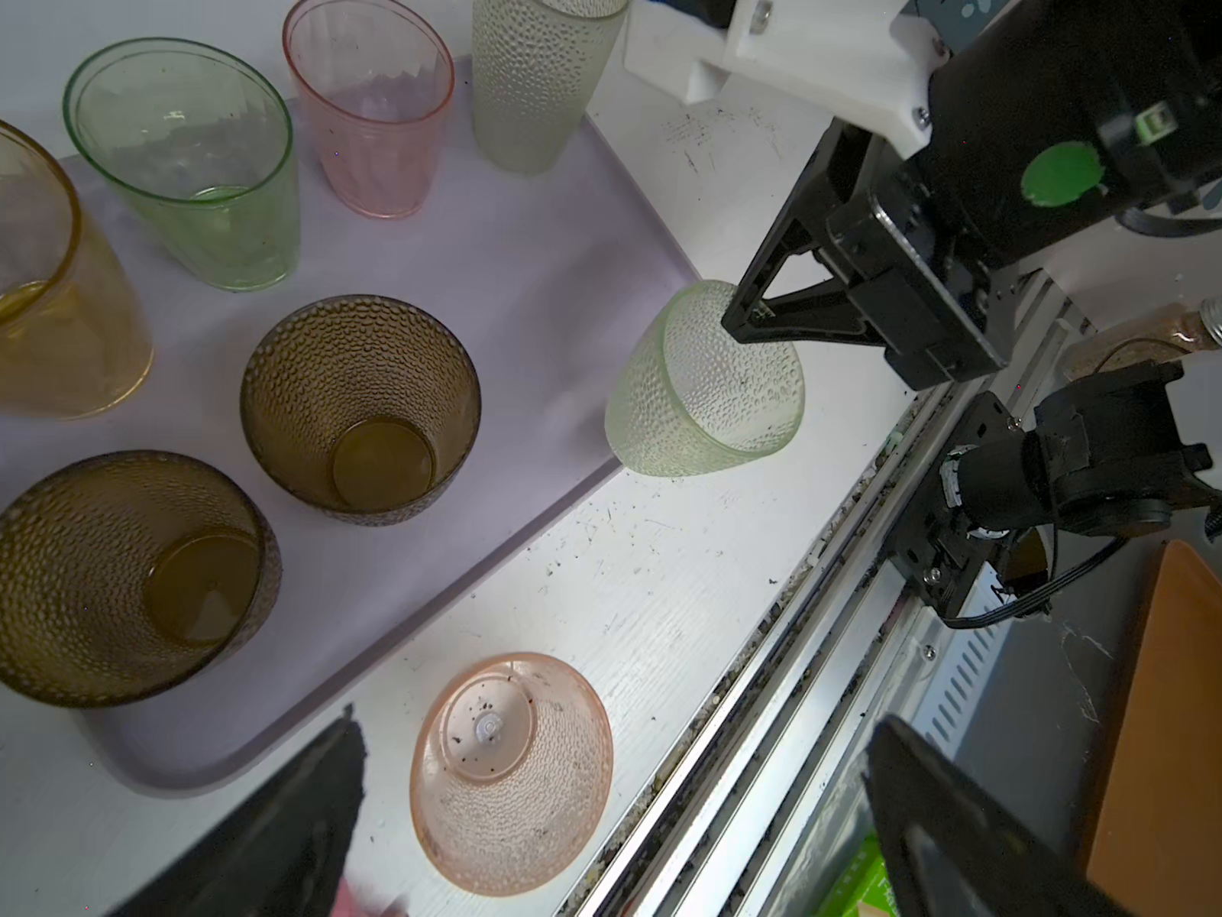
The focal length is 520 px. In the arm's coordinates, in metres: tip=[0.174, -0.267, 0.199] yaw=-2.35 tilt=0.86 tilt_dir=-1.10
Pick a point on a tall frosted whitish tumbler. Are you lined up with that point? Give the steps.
Tall frosted whitish tumbler: pixel (543, 43)
Spot straight below the gripper: (477, 678)
Gap right in the image ≈ -0.005 m (measured in the arm's xy plane; from this camera angle, the point appears right of the landing spot)
Gap up in the image ≈ 0.278 m
Image right, in the arm's axes = (cos(yaw), sin(yaw)) = (cos(-2.35), sin(-2.35)) = (-0.703, -0.711)
Image up, in the arm's axes = (-sin(yaw), cos(yaw)) = (0.711, -0.703)
Move = gap right × image right + gap up × image up = -0.005 × (-0.703, -0.711) + 0.278 × (0.711, -0.703) = (0.201, -0.192) m
Goal = tip + move = (0.174, -0.267) + (0.201, -0.192) = (0.375, -0.459) m
Distance to move = √(0.201² + (-0.192)²) = 0.278 m
Lined up (within 0.02 m)? 0.278 ≥ 0.02, so no
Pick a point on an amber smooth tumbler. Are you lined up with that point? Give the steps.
Amber smooth tumbler: pixel (14, 319)
Spot straight below the gripper: (477, 678)
Gap right in the image ≈ -0.159 m
Gap up in the image ≈ 0.104 m
Image right, in the arm's axes = (cos(yaw), sin(yaw)) = (cos(-2.35), sin(-2.35)) = (-0.703, -0.711)
Image up, in the arm's axes = (-sin(yaw), cos(yaw)) = (0.711, -0.703)
Move = gap right × image right + gap up × image up = -0.159 × (-0.703, -0.711) + 0.104 × (0.711, -0.703) = (0.186, 0.040) m
Goal = tip + move = (0.174, -0.267) + (0.186, 0.040) = (0.360, -0.227) m
Distance to move = √(0.186² + 0.040²) = 0.190 m
Lined up (within 0.02 m)? 0.190 ≥ 0.02, so no
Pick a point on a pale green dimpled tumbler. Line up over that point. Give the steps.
Pale green dimpled tumbler: pixel (176, 119)
Spot straight below the gripper: (477, 678)
Gap right in the image ≈ -0.157 m
Gap up in the image ≈ 0.222 m
Image right, in the arm's axes = (cos(yaw), sin(yaw)) = (cos(-2.35), sin(-2.35)) = (-0.703, -0.711)
Image up, in the arm's axes = (-sin(yaw), cos(yaw)) = (0.711, -0.703)
Move = gap right × image right + gap up × image up = -0.157 × (-0.703, -0.711) + 0.222 × (0.711, -0.703) = (0.268, -0.044) m
Goal = tip + move = (0.174, -0.267) + (0.268, -0.044) = (0.442, -0.311) m
Distance to move = √(0.268² + (-0.044)²) = 0.272 m
Lined up to begin with (within 0.02 m)? 0.272 ≥ 0.02, so no
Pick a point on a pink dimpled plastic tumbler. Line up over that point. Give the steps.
Pink dimpled plastic tumbler: pixel (360, 46)
Spot straight below the gripper: (477, 678)
Gap right in the image ≈ -0.091 m
Gap up in the image ≈ 0.283 m
Image right, in the arm's axes = (cos(yaw), sin(yaw)) = (cos(-2.35), sin(-2.35)) = (-0.703, -0.711)
Image up, in the arm's axes = (-sin(yaw), cos(yaw)) = (0.711, -0.703)
Move = gap right × image right + gap up × image up = -0.091 × (-0.703, -0.711) + 0.283 × (0.711, -0.703) = (0.265, -0.134) m
Goal = tip + move = (0.174, -0.267) + (0.265, -0.134) = (0.439, -0.401) m
Distance to move = √(0.265² + (-0.134)²) = 0.297 m
Lined up to begin with (within 0.02 m)? 0.297 ≥ 0.02, so no
